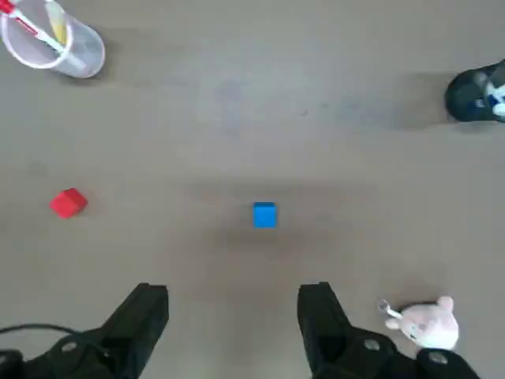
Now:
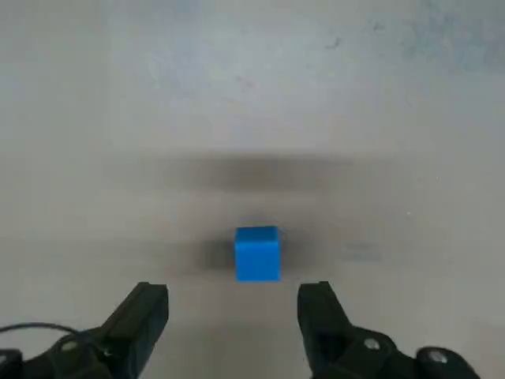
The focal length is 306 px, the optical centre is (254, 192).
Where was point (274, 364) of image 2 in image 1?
[272, 283]
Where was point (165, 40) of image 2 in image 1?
[222, 110]
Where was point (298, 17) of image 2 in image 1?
[287, 101]
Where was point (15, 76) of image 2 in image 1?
[149, 125]
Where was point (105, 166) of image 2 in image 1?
[188, 170]
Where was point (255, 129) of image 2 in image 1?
[265, 153]
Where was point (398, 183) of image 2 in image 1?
[337, 182]
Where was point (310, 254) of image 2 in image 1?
[292, 219]
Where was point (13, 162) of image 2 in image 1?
[141, 167]
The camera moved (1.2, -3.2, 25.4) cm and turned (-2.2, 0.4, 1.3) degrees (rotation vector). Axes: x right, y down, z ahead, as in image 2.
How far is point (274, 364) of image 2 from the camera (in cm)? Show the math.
Same point in image 1: (272, 283)
Lens distortion: small
Corrected for the turn = (272, 283) rotated by (2.2, -0.4, -1.3) degrees = (272, 270)
Parallax in y = 270 - 364 = -94 px
Pixels from centre = 270 - 192 = 78 px
Depth = (focal length * move down - pixels from centre * move ahead) / parallax = (306 * (-3.2) - 78 * 25.4) / (-94) = (-979.2 - 1981.2) / (-94) = -2960.4 / (-94) = 31.5 cm
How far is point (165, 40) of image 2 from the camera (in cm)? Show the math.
Same point in image 1: (222, 110)
Lens distortion: small
Corrected for the turn = (222, 110) rotated by (2.2, -0.4, -1.3) degrees = (217, 98)
Parallax in y = 98 - 40 = 58 px
Pixels from centre = 98 - 192 = -94 px
Depth = (focal length * move down - pixels from centre * move ahead) / parallax = (306 * (-3.2) - (-94) * 25.4) / 58 = (-979.2 - (-2387.6)) / 58 = 1408.4 / 58 = 24.3 cm
